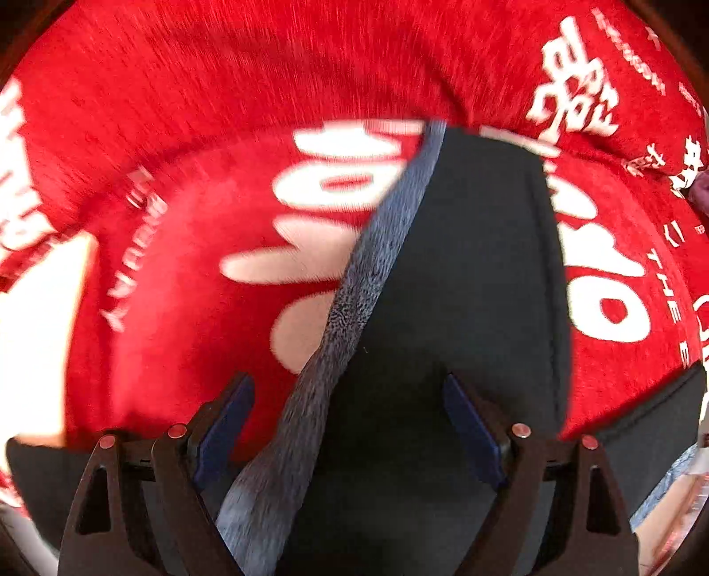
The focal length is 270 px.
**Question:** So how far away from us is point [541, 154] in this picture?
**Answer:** 25.0 centimeters.

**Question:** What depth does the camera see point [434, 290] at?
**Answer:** 15.9 centimeters.

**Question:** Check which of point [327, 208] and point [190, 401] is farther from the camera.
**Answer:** Point [327, 208].

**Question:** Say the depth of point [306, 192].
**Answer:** 22.4 centimeters.

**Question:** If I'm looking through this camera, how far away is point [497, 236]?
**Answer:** 17.1 centimeters.

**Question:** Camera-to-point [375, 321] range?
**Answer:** 15.3 centimeters.

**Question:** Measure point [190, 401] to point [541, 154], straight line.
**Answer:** 45.3 centimeters.

